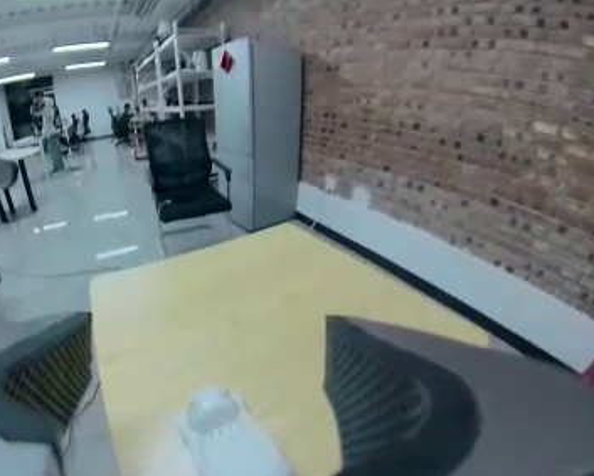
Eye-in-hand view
> Estimate the distance from the camera to the point at (305, 248).
approx. 0.707 m
> Camera distance of the point at (406, 41)?
approx. 1.231 m
> Report the depth value at the point at (17, 133).
approx. 2.905 m
> Depth-wise, which is further back, the point at (174, 275) or the point at (307, 407)?
the point at (174, 275)
> Please tell me the depth of the point at (130, 332) as seen from the camera.
approx. 0.385 m
